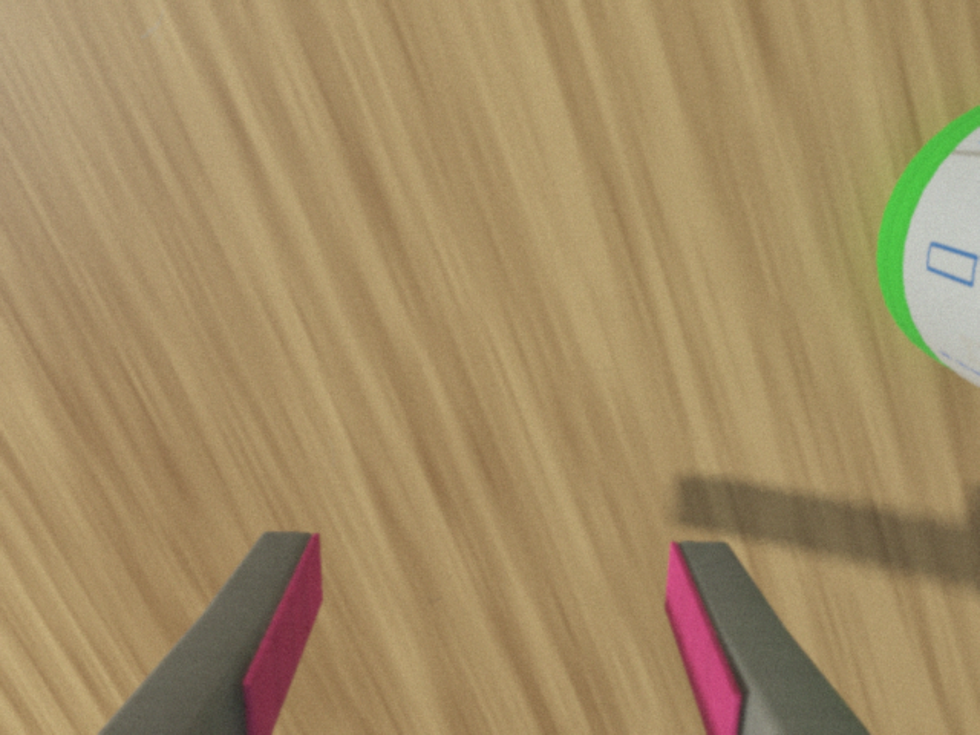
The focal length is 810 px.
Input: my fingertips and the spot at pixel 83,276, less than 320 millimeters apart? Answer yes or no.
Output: yes
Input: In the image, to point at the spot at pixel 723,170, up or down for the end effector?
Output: up
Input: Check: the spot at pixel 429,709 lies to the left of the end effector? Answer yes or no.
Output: yes
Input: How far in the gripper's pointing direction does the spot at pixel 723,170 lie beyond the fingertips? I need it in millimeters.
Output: 62
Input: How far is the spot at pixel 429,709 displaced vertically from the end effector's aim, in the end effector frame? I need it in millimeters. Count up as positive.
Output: -86
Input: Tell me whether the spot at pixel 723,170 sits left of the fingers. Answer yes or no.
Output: no
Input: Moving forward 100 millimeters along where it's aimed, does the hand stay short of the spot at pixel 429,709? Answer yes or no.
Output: no
